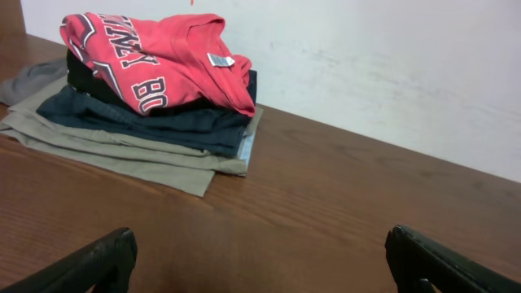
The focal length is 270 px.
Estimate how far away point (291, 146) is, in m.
0.497
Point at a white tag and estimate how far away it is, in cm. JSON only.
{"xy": [220, 61], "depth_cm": 38.0}
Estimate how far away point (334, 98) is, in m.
0.601
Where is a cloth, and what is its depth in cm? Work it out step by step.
Pixel: (147, 55)
Opposite edges: (85, 64), (250, 65)
Span in the image = sqrt((250 - 85)^2 + (65 - 64)^2) = 165 px
Real span: about 22.8 cm
Distance from the camera = focal length * real span / span in the image = 270 * 22.8 / 165 = 37.3 cm
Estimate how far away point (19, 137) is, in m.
0.320
